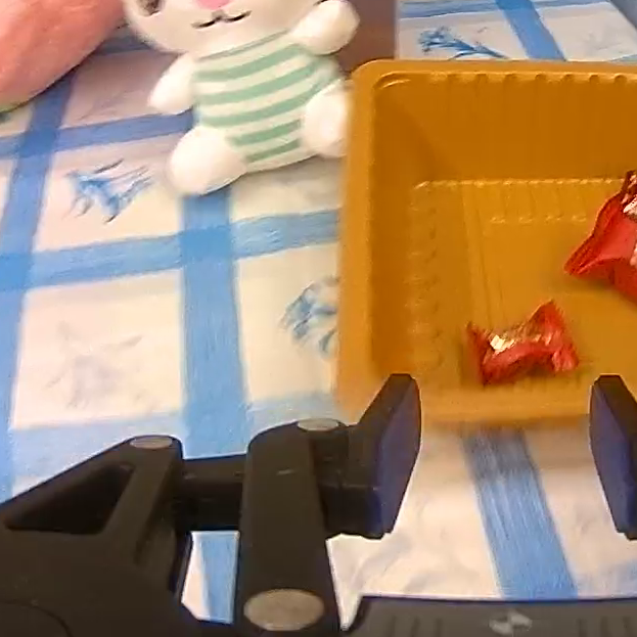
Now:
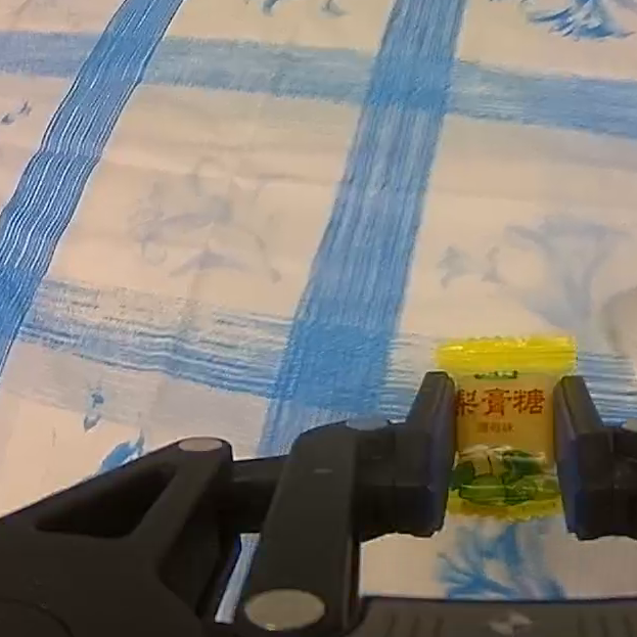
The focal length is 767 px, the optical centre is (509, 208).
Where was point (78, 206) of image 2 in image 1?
out of view
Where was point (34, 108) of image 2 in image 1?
out of view
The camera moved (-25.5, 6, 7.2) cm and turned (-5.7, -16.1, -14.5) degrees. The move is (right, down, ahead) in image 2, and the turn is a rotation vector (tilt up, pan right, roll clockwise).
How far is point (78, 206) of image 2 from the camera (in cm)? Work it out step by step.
Match in image 1: out of view, so can't triangulate
Estimated depth ≈ 22.7 cm
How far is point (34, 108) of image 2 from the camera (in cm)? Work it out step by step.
Match in image 1: out of view, so can't triangulate
Estimated depth ≈ 25.1 cm
